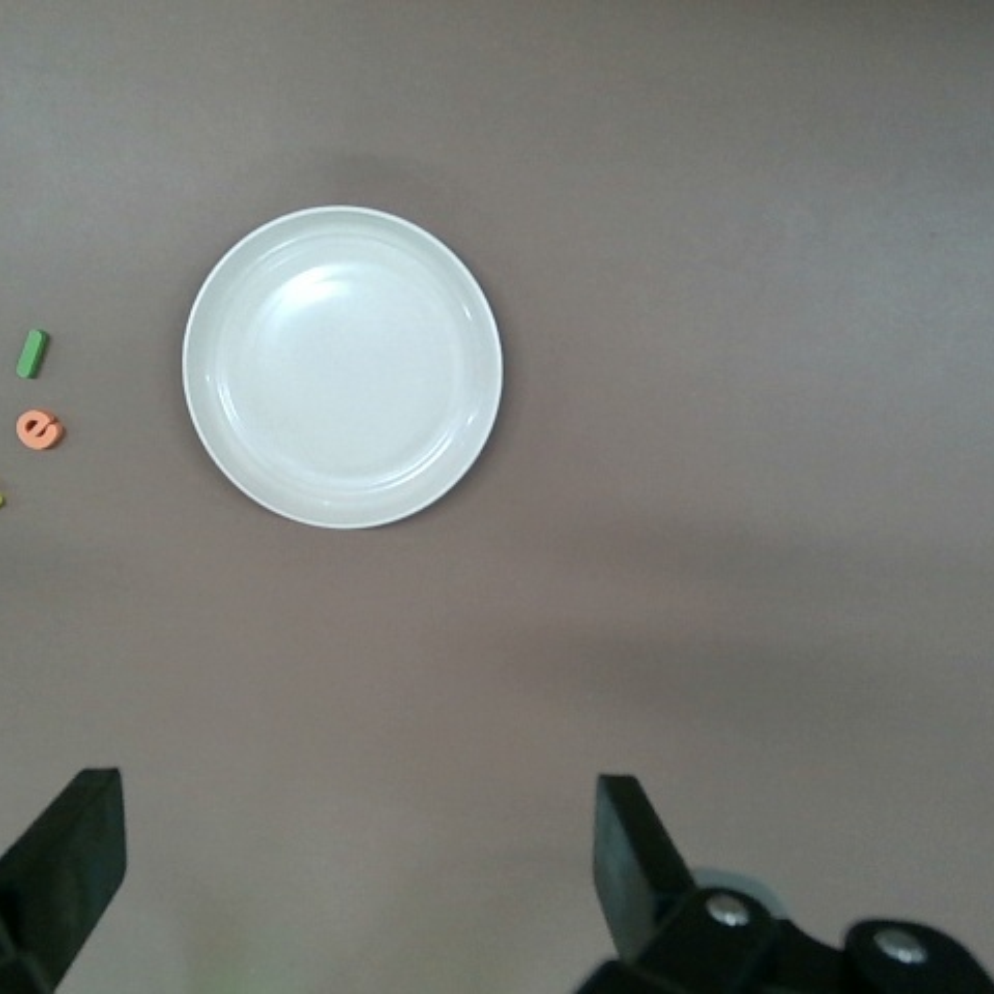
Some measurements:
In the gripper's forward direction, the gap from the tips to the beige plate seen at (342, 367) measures 36.8 centimetres.
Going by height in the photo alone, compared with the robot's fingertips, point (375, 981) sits lower.
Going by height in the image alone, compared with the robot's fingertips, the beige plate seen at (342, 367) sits higher.
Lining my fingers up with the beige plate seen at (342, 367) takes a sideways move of 3.5 centimetres left.
